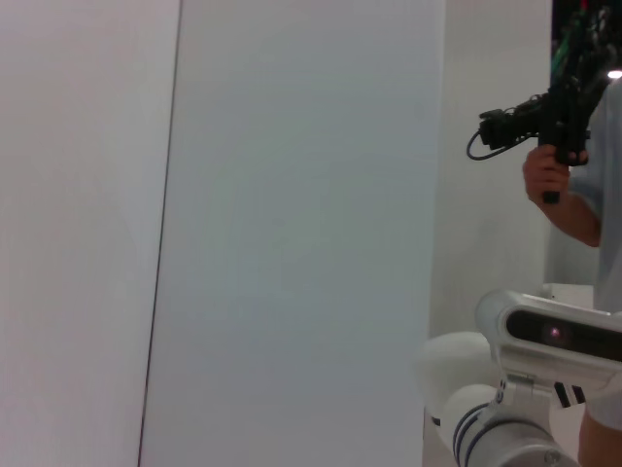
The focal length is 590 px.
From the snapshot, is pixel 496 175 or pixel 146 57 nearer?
pixel 146 57

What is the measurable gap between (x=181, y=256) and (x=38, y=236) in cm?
26.7

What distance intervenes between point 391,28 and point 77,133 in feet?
1.478

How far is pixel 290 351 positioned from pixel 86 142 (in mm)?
368

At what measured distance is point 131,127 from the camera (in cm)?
75.0

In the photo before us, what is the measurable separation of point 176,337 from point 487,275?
118.6 centimetres

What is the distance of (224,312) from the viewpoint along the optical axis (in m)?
0.813

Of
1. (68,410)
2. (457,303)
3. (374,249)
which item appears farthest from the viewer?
(457,303)

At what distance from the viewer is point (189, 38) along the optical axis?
2.825 ft

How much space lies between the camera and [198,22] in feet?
2.828

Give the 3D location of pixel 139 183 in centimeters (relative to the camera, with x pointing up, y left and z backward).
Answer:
(6.9, 21.5, -77.4)

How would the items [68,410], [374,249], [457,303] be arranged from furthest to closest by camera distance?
[457,303]
[374,249]
[68,410]

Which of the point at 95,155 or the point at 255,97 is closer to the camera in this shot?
the point at 95,155

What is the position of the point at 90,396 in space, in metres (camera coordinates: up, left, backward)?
(-0.183, 0.243, -0.681)

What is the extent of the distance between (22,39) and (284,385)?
508 mm

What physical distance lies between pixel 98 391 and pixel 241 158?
1.169 ft

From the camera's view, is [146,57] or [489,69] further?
[489,69]

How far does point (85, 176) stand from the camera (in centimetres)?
65.3

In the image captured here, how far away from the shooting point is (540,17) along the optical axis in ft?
5.964

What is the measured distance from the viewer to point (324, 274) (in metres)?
0.804

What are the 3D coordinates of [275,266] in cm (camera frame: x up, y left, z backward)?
(-4.1, 4.0, -81.2)

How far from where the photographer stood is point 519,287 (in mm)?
1753

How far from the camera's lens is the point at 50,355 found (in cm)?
60.3
